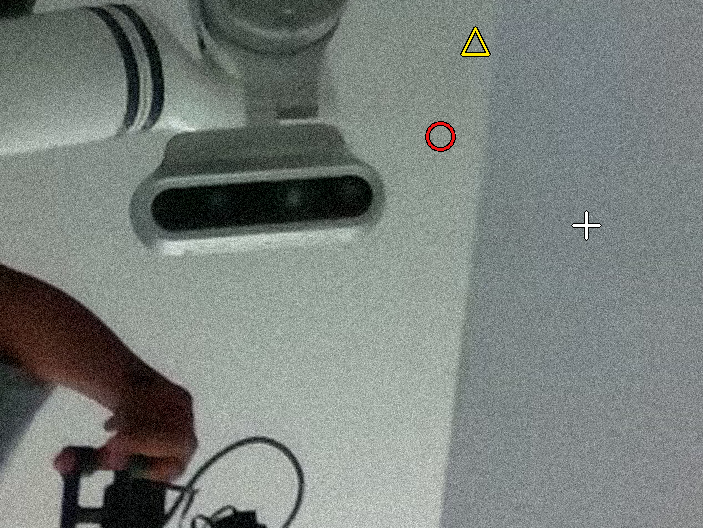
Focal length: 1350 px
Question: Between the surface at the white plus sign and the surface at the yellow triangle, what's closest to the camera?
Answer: the surface at the white plus sign

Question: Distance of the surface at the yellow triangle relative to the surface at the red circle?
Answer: approximately 15 cm

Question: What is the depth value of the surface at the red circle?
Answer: approximately 203 cm

